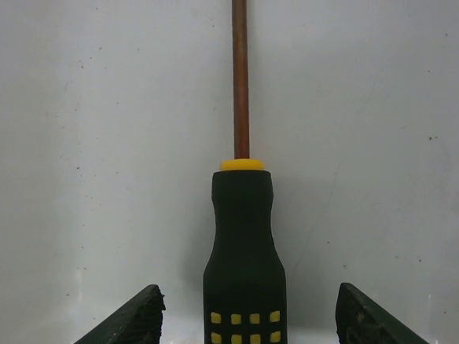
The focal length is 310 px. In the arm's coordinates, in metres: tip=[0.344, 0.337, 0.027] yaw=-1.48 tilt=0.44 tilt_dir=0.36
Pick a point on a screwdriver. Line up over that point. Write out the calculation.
Screwdriver: pixel (244, 276)
Going straight down, the gripper lands at: (249, 301)
Error right in the picture ≈ 0.000 m
Error up in the picture ≈ 0.011 m
Picture right, in the arm's axes = (cos(yaw), sin(yaw)) = (cos(-1.48), sin(-1.48)) = (0.091, -0.996)
Picture up, in the arm's axes = (-sin(yaw), cos(yaw)) = (0.996, 0.091)
Move = error right × picture right + error up × picture up = 0.000 × (0.091, -0.996) + 0.011 × (0.996, 0.091) = (0.011, 0.001) m
Goal = tip + move = (0.344, 0.337) + (0.011, 0.001) = (0.355, 0.338) m
Distance to move = √(0.011² + 0.001²) = 0.011 m
Lined up before moving (within 0.02 m)? 0.011 < 0.02, so yes
